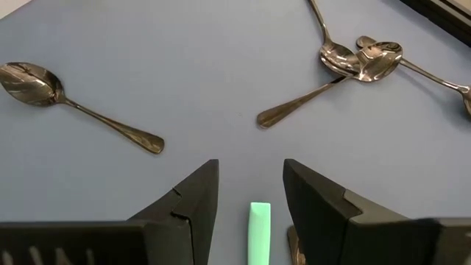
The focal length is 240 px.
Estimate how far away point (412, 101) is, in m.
0.26
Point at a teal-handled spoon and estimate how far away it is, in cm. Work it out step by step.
Location: (259, 225)
Opposite edges: (247, 233), (270, 233)
Apparent span = 270 - 247 = 23 px
Physical span ≈ 2.0 cm
Depth = focal length · physical span / apparent span = 240 · 2.0 / 23 = 20.9 cm
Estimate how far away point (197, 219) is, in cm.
6.3
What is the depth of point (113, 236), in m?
0.03
